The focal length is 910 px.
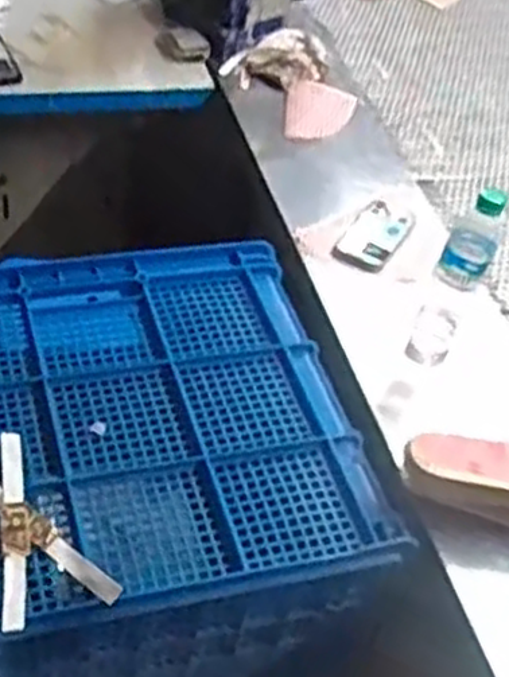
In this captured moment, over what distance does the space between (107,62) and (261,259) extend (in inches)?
29.40

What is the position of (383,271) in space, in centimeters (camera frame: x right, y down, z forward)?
(18.3, -9.5, 133.5)

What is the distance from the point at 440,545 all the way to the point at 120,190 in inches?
49.26

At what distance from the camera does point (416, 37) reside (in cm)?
194.1

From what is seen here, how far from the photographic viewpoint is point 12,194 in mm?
1902

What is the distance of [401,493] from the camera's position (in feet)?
3.391

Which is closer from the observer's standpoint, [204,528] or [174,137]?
[204,528]

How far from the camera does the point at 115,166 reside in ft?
6.430

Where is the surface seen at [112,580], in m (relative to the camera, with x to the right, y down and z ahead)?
(-0.138, 0.235, 0.863)

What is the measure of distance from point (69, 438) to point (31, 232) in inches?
42.37

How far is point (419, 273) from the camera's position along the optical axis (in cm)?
133.0

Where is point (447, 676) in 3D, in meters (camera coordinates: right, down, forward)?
(0.276, 0.484, 1.300)

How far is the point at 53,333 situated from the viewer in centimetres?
111.8

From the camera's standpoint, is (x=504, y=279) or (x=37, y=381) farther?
(x=504, y=279)

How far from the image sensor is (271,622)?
1009 millimetres

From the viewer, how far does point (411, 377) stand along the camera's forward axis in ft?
3.962

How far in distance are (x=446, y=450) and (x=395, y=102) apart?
3.000 feet

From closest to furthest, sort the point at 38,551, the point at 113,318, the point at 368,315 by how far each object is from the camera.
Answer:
the point at 38,551 < the point at 113,318 < the point at 368,315

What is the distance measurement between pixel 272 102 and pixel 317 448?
2.607ft

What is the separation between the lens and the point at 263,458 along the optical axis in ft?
3.382

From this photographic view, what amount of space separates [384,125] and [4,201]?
0.797m

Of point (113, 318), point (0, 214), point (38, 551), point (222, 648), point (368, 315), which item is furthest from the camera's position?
point (0, 214)
